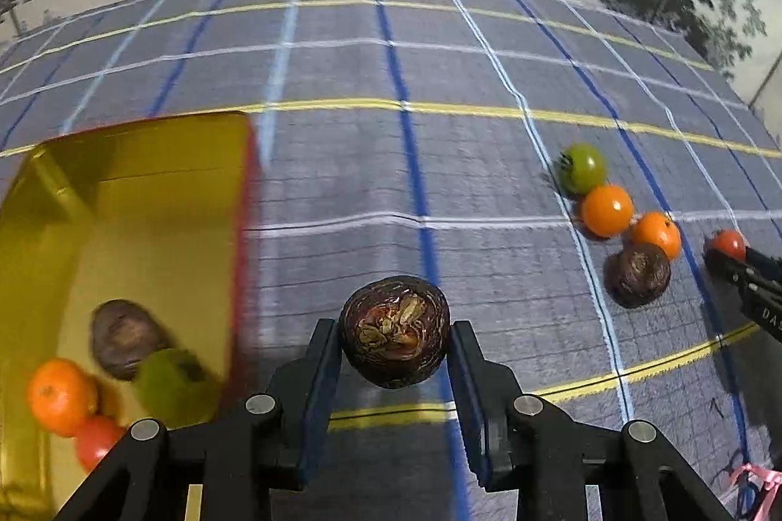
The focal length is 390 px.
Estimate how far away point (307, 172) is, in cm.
24.7
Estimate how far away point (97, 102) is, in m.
0.280
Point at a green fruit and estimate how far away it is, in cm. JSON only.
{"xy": [172, 383], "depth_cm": 13.4}
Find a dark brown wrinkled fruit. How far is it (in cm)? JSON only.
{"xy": [394, 331], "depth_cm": 10.6}
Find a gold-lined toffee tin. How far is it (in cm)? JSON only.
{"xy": [74, 244], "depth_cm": 19.5}
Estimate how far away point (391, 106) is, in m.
0.293
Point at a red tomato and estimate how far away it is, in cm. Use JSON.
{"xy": [96, 440], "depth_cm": 11.5}
